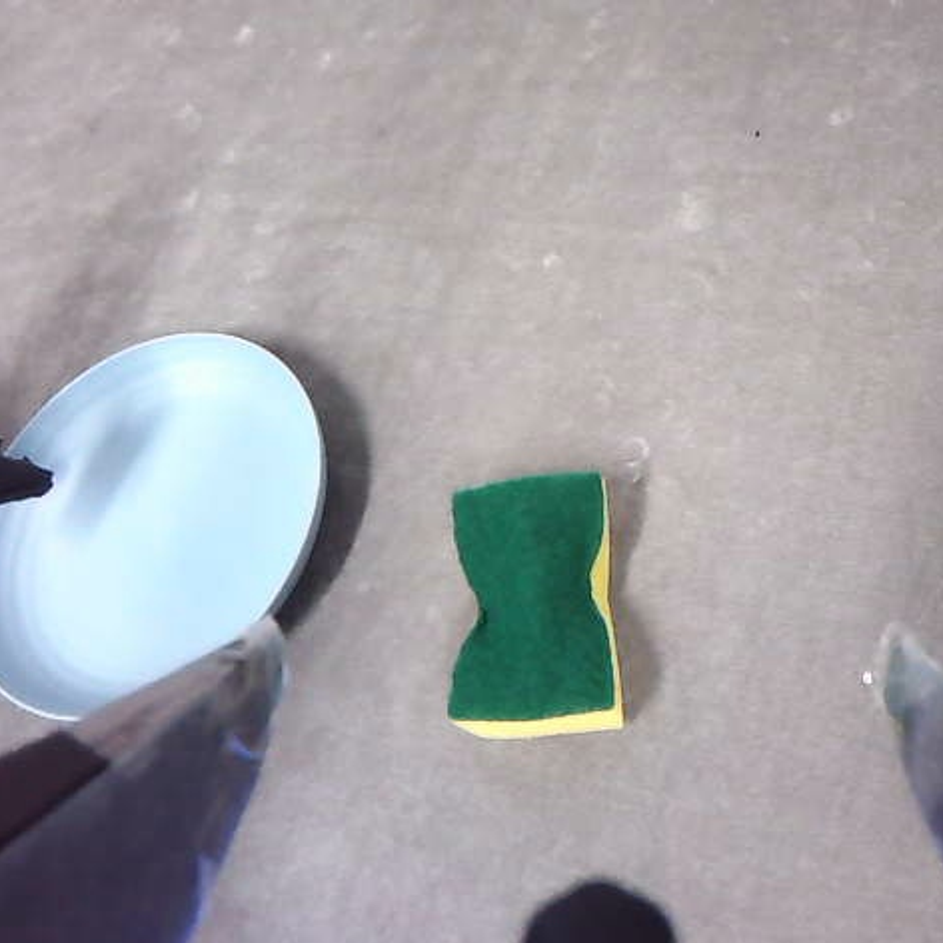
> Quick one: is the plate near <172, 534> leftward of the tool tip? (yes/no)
Yes
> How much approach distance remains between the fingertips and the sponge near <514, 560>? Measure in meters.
Approx. 0.21 m
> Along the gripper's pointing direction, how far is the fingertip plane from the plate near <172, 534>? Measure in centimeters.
Approx. 30 cm
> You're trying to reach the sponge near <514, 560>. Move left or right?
Left
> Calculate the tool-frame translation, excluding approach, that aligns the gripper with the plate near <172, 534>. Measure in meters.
0.20 m left and 0.12 m down
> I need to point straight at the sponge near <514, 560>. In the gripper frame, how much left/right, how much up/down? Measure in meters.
0.03 m left and 0.09 m down
